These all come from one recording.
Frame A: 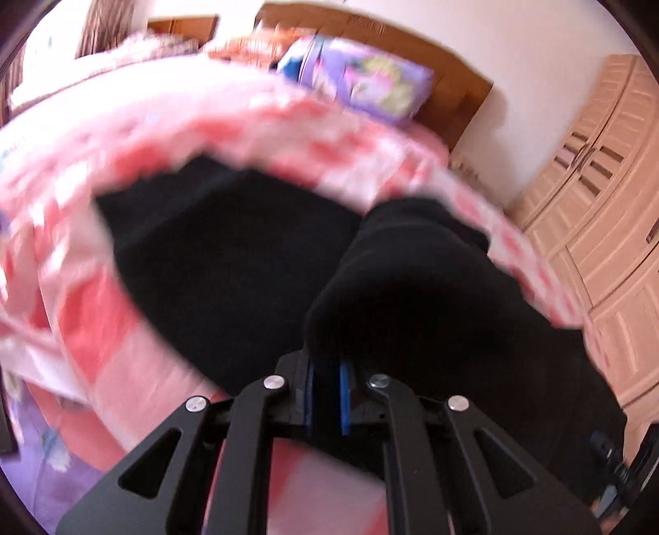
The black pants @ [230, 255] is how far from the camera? 16cm
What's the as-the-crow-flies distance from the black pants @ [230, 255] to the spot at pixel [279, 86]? 106cm
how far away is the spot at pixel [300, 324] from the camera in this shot 14cm
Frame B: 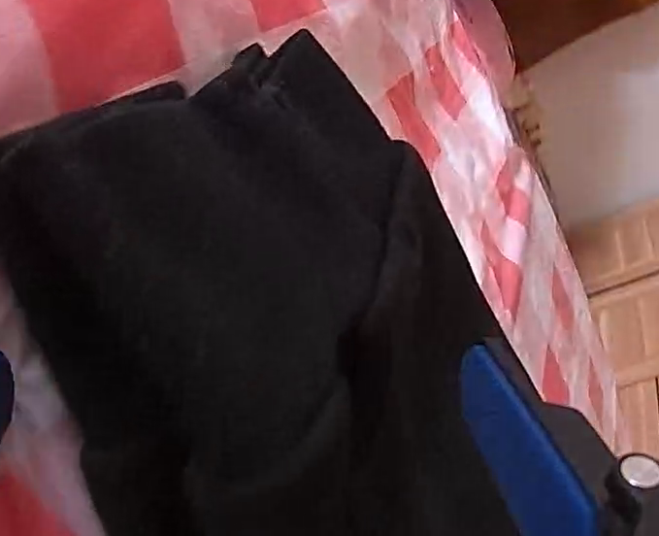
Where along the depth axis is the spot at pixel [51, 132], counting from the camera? 11cm
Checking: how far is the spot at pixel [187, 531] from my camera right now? 12cm
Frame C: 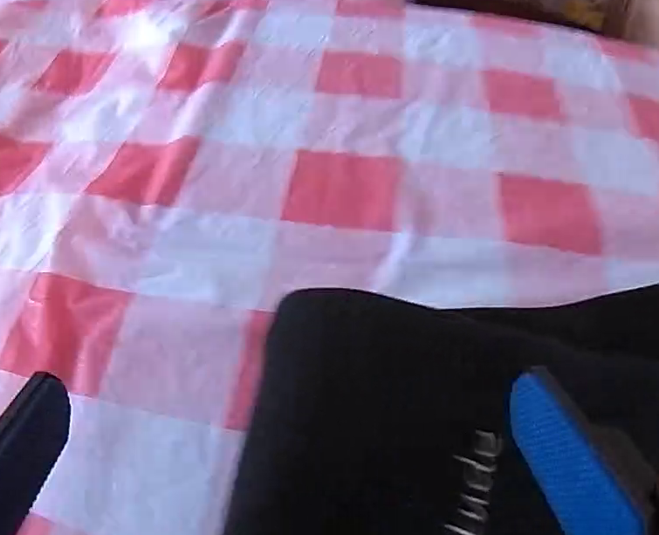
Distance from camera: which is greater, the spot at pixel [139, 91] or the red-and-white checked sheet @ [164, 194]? The spot at pixel [139, 91]
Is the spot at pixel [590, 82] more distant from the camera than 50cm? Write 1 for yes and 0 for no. 0
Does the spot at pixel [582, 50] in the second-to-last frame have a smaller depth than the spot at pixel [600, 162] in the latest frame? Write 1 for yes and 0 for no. 0
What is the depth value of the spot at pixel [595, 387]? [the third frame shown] 20cm
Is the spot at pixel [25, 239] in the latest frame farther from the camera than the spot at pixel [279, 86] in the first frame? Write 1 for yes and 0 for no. 0
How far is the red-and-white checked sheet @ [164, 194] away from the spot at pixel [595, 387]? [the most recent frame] 23cm
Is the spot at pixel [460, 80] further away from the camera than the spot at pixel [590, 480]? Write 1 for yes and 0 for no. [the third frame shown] 1
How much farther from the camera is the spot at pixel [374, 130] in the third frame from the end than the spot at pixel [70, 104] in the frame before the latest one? 35cm
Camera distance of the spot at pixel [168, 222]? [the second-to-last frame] 12cm
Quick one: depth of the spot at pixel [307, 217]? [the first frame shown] 21cm
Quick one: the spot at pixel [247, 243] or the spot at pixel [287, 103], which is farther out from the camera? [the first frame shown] The spot at pixel [287, 103]
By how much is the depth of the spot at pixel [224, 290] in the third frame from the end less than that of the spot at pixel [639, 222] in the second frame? 166cm
